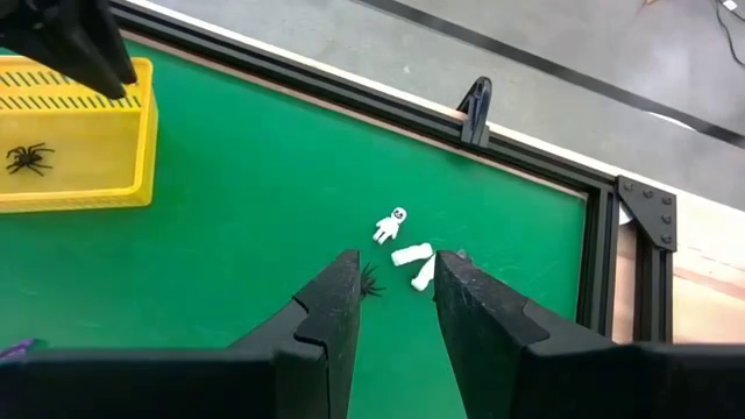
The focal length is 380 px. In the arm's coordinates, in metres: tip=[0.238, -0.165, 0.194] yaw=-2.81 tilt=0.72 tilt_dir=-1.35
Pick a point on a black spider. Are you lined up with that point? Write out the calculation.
Black spider: at (370, 290)
Spot straight below the gripper: (359, 319)
Gap right in the image ≈ 0.009 m
Gap up in the image ≈ 0.023 m
Image right, in the arm's axes = (cos(yaw), sin(yaw)) = (cos(-2.81), sin(-2.81)) = (-0.946, -0.326)
Image up, in the arm's axes = (-sin(yaw), cos(yaw)) = (0.326, -0.946)
Move = gap right × image right + gap up × image up = 0.009 × (-0.946, -0.326) + 0.023 × (0.326, -0.946) = (-0.001, -0.025) m
Target = tip + move = (0.238, -0.165) + (-0.001, -0.025) = (0.237, -0.190) m
Length of the move = √((-0.001)² + (-0.025)²) = 0.025 m
Lined up (within 0.02 m)? 0.025 ≥ 0.02, so no
